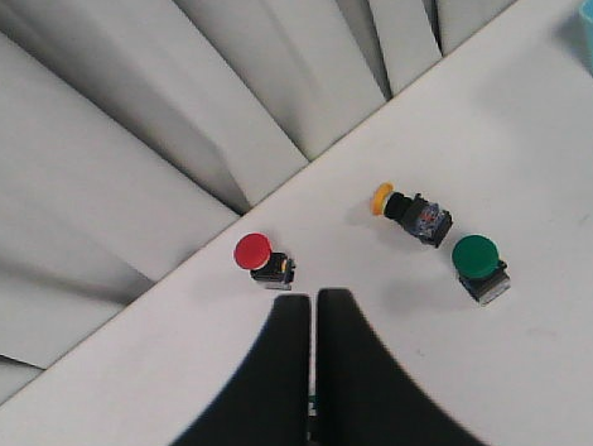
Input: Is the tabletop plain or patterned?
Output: Plain
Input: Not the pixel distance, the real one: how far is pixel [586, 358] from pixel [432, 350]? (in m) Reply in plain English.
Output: Roughly 0.133 m.
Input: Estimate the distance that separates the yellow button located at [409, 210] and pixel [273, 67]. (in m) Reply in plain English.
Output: About 0.199 m apart.
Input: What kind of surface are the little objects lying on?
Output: They are lying on a smooth, white surface.
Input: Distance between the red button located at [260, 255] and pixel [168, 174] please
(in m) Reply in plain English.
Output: The distance is about 0.123 m.
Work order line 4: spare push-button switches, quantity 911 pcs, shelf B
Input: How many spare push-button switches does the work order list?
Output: 911 pcs
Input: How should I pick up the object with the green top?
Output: Grip its dark body gently
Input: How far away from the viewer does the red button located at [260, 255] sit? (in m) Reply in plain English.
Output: Close to 0.621 m.
